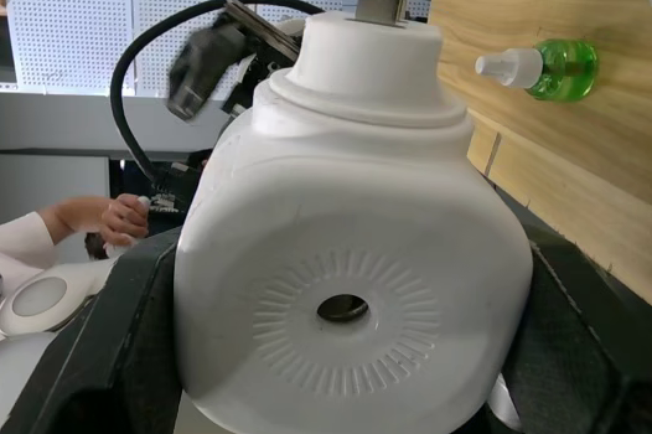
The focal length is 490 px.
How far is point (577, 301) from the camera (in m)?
0.06
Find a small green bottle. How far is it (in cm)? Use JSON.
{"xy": [558, 70], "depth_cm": 34.0}
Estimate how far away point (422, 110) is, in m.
0.07
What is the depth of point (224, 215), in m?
0.07
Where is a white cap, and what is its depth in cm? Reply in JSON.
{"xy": [517, 67], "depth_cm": 34.2}
